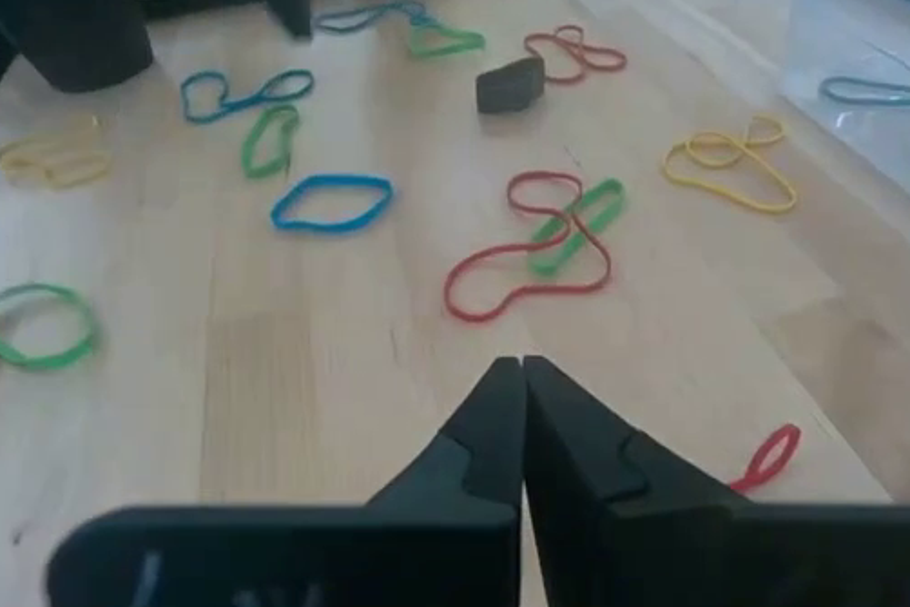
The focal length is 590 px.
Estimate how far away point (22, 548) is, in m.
0.21
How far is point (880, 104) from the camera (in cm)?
36.0
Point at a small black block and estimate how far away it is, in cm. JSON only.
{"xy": [512, 86], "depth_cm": 37.8}
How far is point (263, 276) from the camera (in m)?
0.30
